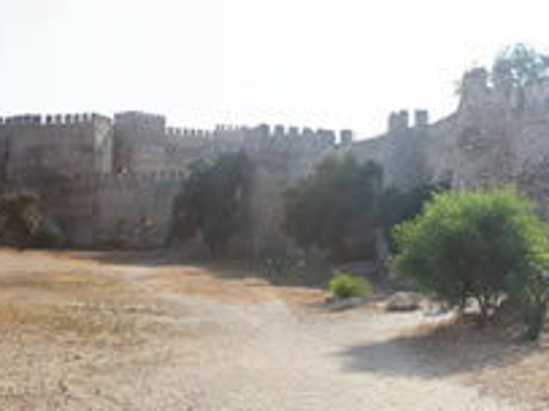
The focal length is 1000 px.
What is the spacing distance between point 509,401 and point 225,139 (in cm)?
4952

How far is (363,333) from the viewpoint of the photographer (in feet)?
46.0

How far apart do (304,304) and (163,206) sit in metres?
31.2

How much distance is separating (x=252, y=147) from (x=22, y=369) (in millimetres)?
45452

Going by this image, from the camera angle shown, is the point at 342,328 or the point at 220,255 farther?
the point at 220,255

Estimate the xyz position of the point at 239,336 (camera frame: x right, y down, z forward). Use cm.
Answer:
(-46, 173, 1324)

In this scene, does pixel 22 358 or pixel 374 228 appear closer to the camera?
pixel 22 358

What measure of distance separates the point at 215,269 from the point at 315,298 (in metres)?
13.1

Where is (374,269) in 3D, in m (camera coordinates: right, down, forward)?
(3.13, 1.98, 31.10)

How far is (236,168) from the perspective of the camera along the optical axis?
45622mm

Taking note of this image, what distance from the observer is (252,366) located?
10.3 meters

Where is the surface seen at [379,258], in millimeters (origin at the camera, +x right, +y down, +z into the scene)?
(3660, 1821, 34510)

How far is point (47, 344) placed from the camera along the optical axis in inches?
438

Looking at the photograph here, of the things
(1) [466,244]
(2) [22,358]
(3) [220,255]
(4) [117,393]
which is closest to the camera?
(4) [117,393]

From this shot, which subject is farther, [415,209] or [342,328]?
[415,209]

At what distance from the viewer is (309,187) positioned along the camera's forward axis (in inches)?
1541

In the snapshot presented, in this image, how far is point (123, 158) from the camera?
182 ft

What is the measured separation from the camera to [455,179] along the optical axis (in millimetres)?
32295

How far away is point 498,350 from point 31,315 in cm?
670

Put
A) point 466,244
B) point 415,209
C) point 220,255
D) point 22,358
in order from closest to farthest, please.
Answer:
point 22,358 < point 466,244 < point 415,209 < point 220,255

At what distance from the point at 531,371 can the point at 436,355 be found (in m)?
1.73

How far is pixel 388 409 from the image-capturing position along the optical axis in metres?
7.91

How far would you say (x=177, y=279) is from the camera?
88.0 ft
